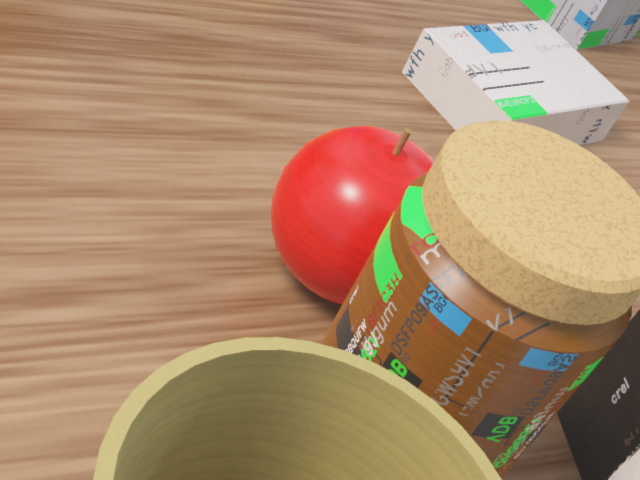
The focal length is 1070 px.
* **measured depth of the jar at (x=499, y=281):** 24.3 cm.
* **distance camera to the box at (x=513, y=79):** 49.9 cm.
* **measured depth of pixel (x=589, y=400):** 36.9 cm.
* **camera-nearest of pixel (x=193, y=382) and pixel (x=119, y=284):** Pixel (x=193, y=382).
